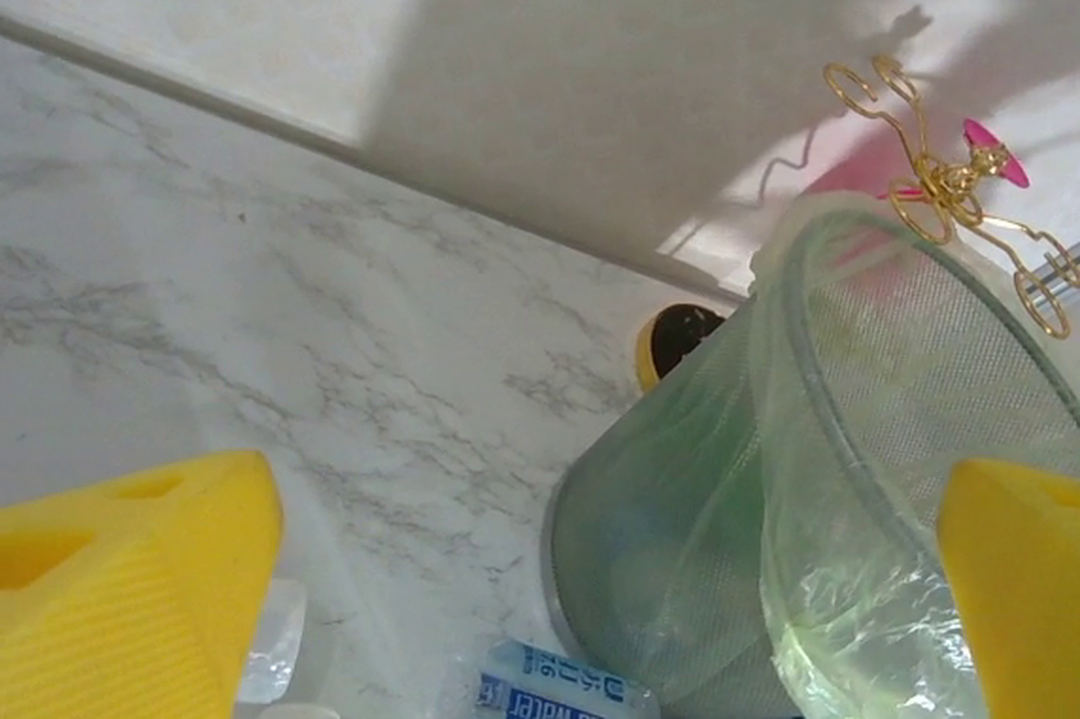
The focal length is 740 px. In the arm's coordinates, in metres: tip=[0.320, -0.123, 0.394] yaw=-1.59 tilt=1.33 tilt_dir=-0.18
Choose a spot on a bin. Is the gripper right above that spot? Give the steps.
Bin: pixel (852, 514)
Going straight down, the gripper lands: below the picture
Gap right in the picture ≈ 0.192 m
Gap up in the picture ≈ 0.091 m
Picture right, in the arm's axes = (cos(yaw), sin(yaw)) = (cos(-1.59), sin(-1.59)) = (-0.019, -1.000)
Picture up, in the arm's axes = (-sin(yaw), cos(yaw)) = (1.000, -0.019)
Move = gap right * picture right + gap up * picture up = 0.192 * (-0.019, -1.000) + 0.091 * (1.000, -0.019) = (0.087, -0.194) m
Target = tip + move = (0.320, -0.123) + (0.087, -0.194) = (0.407, -0.317) m
Distance to move = sqrt(0.087^2 + (-0.194)^2) = 0.213 m
Lined up (within 0.02 m)? 0.213 >= 0.02, so no
